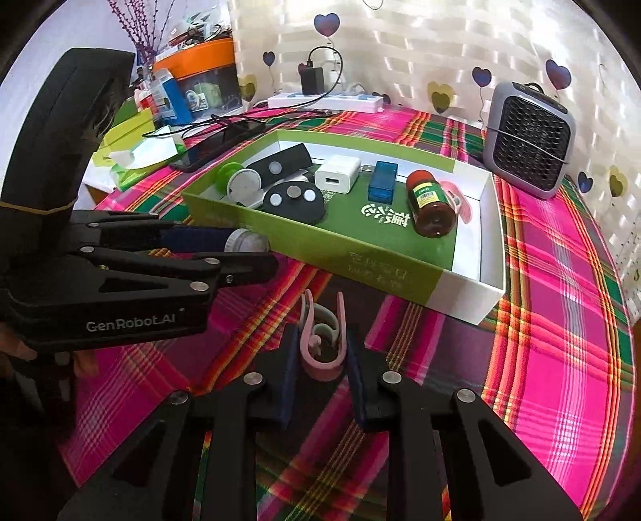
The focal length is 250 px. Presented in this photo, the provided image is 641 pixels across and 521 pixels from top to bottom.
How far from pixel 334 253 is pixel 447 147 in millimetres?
282

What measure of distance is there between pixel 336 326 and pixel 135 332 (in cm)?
8.8

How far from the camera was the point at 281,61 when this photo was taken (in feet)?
1.536

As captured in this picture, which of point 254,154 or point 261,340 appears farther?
point 254,154

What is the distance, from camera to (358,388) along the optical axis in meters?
0.074

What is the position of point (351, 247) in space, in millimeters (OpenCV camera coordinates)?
(17, -11, 129)

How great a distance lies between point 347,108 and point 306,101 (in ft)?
0.305

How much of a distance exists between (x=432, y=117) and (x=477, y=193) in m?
0.324

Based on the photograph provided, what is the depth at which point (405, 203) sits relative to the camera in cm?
19.9

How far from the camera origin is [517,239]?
6.58 inches

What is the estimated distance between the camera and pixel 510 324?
121mm

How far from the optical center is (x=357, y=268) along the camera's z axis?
140 millimetres

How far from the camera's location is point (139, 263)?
0.080 m

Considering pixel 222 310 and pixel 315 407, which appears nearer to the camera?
pixel 315 407

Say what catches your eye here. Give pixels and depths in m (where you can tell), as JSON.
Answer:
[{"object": "pink clip", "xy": [323, 370], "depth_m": 0.100}, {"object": "brown bottle", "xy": [431, 204], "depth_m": 0.151}, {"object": "green box", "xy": [401, 277], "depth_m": 0.128}, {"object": "grey mini fan", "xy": [529, 140]}]

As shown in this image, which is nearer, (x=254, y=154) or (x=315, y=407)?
(x=315, y=407)

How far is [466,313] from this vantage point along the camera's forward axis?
12.2 centimetres

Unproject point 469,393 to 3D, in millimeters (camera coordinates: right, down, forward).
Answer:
(49, 40, 61)
